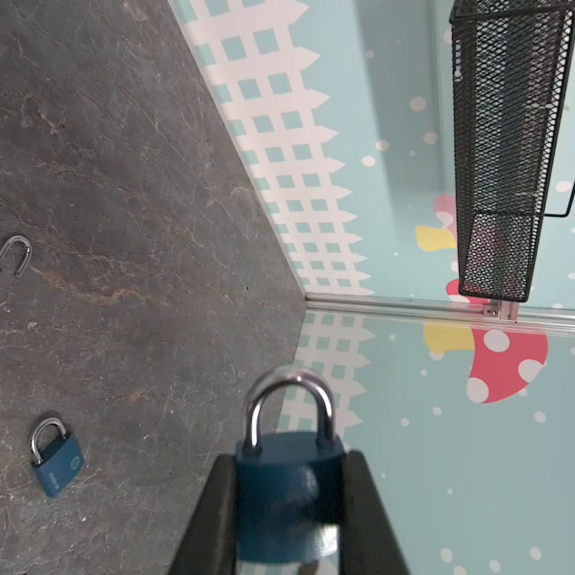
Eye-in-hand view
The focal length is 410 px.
### How much distance lies between the silver shackle at (284, 376) and the smaller blue padlock at (57, 463), point to point? Use m. Tell me briefly.
Around 0.365 m, point to point.

### From the camera's point of view, is the silver shackle at (284, 376) or the smaller blue padlock at (57, 463) farther away? Tell me briefly.
the smaller blue padlock

